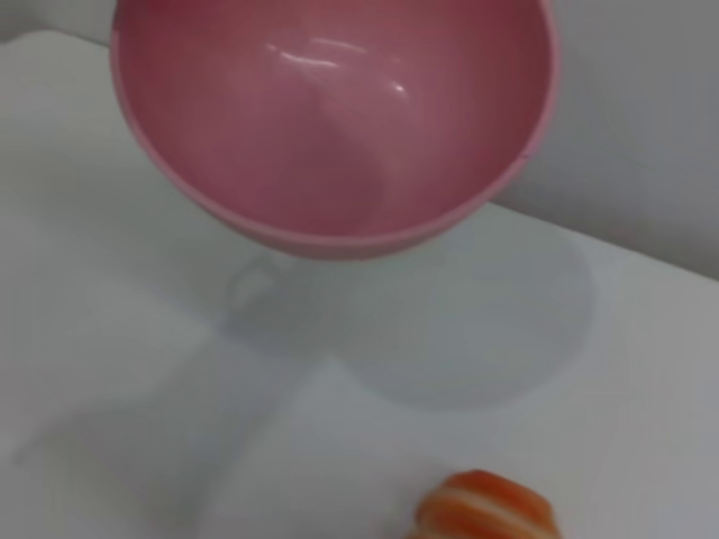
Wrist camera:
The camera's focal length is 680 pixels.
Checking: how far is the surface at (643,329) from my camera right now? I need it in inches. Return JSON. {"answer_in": 14.3}
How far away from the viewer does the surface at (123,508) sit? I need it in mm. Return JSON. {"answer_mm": 299}
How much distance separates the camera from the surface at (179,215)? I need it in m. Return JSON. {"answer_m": 0.436}
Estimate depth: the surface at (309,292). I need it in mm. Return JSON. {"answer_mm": 387}
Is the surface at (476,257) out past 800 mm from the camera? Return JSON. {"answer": false}
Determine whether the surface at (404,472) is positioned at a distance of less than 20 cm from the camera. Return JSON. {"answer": false}
